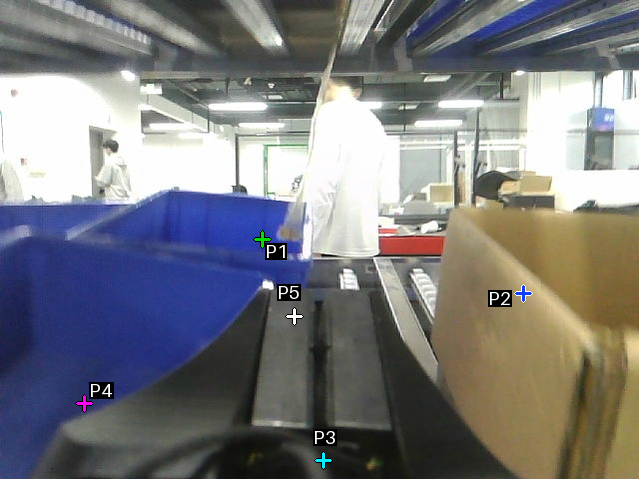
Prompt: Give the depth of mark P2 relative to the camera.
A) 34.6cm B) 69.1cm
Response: A

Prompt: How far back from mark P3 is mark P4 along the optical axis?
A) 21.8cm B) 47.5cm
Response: B

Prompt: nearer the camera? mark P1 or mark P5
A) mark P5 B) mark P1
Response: A

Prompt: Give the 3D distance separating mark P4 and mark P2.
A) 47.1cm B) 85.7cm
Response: A

